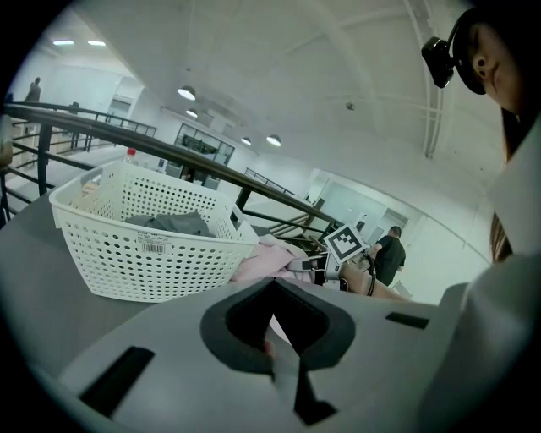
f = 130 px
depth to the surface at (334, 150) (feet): 11.2
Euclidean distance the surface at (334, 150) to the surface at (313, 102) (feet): 4.9
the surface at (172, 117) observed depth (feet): 13.6
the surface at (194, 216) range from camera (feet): 1.2
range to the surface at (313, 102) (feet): 8.6
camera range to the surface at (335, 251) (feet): 0.8
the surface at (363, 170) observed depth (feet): 9.6
